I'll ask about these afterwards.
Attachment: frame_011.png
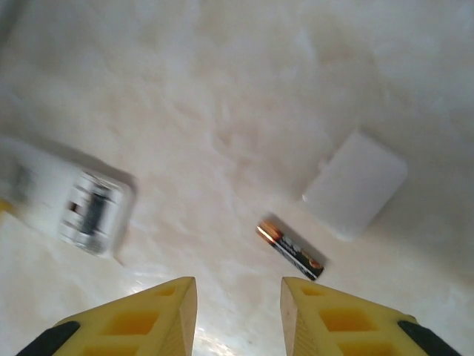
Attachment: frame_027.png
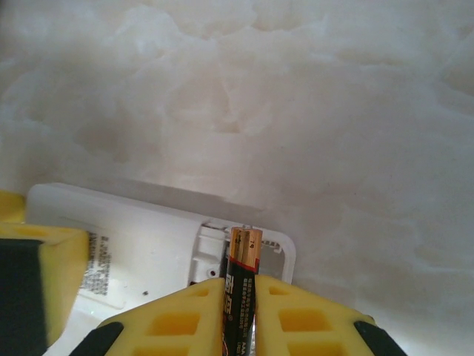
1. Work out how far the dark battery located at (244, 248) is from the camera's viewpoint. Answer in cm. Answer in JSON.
{"result_cm": 8.8}
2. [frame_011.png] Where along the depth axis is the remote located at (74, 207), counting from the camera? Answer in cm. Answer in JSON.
{"result_cm": 19.9}
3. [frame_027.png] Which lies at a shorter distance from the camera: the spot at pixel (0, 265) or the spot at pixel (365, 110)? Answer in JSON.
{"result": "spot at pixel (0, 265)"}
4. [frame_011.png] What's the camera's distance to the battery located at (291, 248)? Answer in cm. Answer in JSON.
{"result_cm": 16.4}
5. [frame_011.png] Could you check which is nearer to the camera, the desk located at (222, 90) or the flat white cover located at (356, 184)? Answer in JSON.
{"result": "flat white cover"}
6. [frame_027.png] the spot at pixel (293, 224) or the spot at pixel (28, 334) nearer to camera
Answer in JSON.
{"result": "spot at pixel (28, 334)"}
